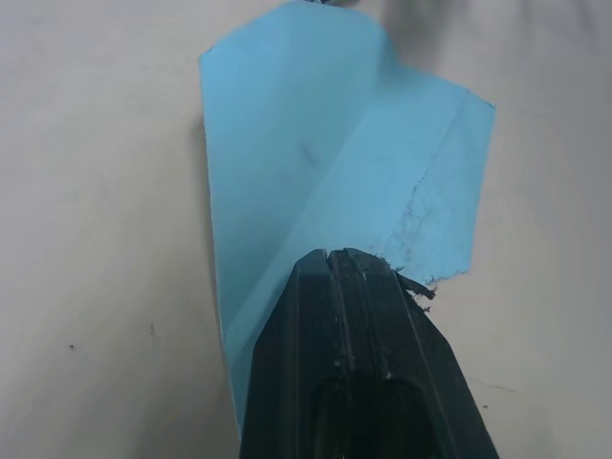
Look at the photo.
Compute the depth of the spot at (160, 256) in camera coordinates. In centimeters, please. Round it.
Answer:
Roughly 10 cm from the viewpoint.
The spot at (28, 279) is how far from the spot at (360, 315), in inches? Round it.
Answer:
About 3 in.
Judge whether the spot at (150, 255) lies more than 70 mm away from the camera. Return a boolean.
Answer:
true
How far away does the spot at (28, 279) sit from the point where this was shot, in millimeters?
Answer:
The depth is 94 mm.
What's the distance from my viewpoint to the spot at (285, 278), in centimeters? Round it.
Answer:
Approximately 9 cm.
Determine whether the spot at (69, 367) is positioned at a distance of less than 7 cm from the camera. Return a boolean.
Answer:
false
